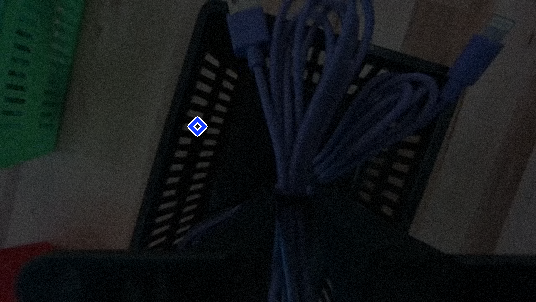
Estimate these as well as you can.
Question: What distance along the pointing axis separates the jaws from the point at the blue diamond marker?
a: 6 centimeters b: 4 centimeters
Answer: b

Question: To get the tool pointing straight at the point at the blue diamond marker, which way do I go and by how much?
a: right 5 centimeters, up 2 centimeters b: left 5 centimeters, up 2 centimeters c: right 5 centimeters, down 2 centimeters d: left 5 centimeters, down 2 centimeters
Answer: b

